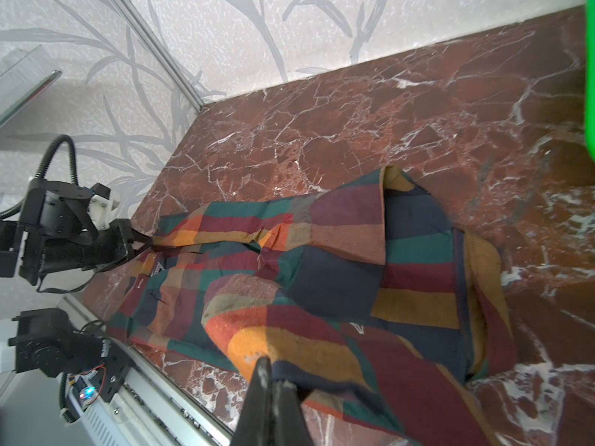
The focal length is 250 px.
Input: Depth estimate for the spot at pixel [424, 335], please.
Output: Roughly 11.1 in
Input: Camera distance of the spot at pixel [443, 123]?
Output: Roughly 16.9 in
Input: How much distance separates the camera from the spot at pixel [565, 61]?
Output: Roughly 15.9 in
